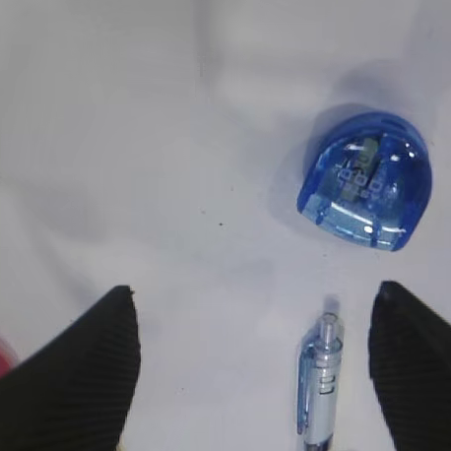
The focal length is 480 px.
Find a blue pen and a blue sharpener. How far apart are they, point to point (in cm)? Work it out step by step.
Blue pen: at (317, 390), depth: about 18.7 cm
Blue sharpener: at (366, 190), depth: about 14.3 cm
Difference in the image plane: about 7.7 cm
Depth difference = 18.7 - 14.3 = 4.4 cm
Distance = sqrt(difference in the image plane^2 + depth difference^2) = sqrt(7.7^2 + 4.4^2) = 8.9 cm
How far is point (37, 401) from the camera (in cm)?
7.1
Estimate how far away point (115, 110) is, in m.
0.174
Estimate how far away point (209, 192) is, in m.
0.177
